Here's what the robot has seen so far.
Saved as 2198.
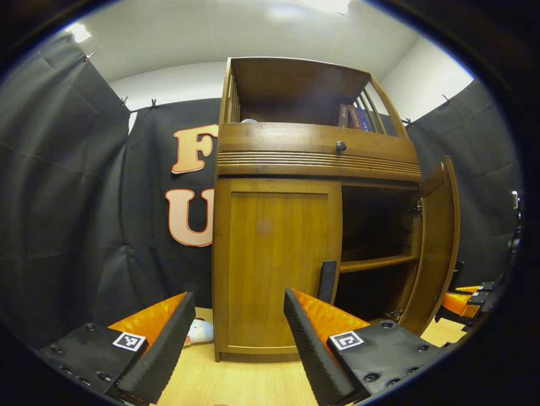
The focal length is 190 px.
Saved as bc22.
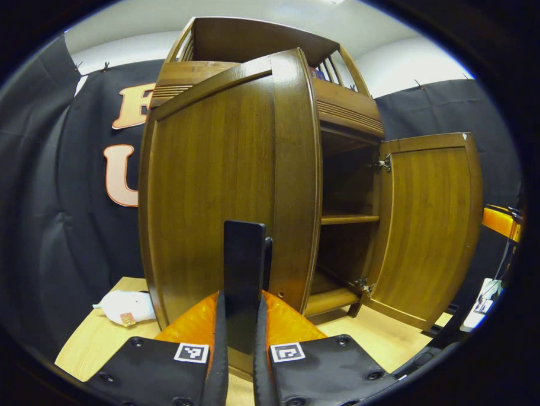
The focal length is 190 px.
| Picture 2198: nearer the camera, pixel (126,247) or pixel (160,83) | pixel (126,247) |
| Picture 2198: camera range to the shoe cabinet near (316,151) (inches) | 16.7 |
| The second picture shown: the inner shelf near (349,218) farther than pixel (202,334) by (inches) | 14.3 |
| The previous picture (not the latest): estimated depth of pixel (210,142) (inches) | 37.7 |
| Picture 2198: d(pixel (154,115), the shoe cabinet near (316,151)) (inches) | 45.9 |
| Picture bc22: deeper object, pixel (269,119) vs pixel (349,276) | pixel (349,276) |
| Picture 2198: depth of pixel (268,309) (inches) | 14.6 |
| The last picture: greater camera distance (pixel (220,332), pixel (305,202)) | pixel (305,202) |
